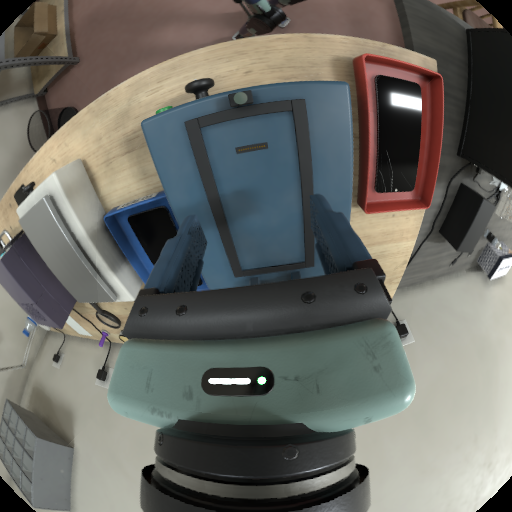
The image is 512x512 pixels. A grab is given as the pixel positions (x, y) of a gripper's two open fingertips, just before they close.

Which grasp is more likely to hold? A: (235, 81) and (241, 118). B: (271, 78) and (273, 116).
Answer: A

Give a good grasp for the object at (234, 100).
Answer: [[239, 81], [243, 118]]

